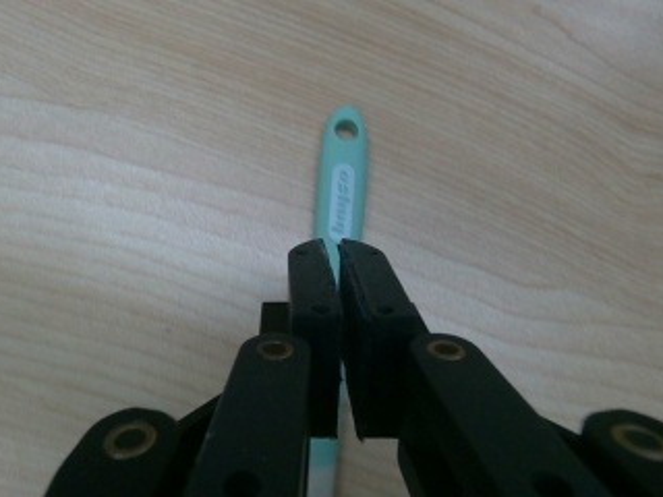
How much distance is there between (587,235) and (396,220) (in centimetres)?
6.3

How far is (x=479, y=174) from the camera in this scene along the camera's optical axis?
15.3cm

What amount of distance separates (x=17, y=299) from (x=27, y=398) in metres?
0.03

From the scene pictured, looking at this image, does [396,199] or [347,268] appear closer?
[347,268]

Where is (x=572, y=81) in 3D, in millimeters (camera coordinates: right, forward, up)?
(84, 164, 58)

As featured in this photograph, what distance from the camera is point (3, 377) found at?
0.407ft

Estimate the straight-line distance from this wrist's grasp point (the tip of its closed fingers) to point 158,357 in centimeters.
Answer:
6.0

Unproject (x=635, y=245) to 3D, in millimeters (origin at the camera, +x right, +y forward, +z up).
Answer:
(99, 156, 1)

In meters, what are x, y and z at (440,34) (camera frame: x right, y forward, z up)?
(0.038, 0.161, 0.075)

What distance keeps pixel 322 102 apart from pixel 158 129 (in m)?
0.06

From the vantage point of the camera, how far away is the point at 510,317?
0.479ft

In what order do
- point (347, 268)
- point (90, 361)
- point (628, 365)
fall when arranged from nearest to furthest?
point (347, 268) → point (90, 361) → point (628, 365)

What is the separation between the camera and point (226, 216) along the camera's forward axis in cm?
14.0

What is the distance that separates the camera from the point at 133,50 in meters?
0.15

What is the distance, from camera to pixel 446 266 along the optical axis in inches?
5.77

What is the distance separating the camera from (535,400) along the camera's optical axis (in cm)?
14.3

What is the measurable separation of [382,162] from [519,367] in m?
0.08

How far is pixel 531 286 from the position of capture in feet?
0.49

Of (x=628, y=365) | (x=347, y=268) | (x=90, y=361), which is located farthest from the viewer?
(x=628, y=365)

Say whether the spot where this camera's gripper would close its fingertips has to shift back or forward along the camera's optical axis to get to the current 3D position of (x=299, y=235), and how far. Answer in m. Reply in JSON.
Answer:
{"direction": "forward", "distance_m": 0.030}

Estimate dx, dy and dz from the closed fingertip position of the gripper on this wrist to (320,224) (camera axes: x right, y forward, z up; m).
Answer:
(-0.003, 0.029, 0.014)

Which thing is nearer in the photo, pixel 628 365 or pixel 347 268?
pixel 347 268

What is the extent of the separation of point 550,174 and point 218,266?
113 mm

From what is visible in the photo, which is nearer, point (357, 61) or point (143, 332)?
point (143, 332)

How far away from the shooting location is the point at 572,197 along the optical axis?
15.6cm

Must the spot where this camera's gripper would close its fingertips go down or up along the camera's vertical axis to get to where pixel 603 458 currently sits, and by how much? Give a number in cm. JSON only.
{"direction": "down", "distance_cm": 1.8}
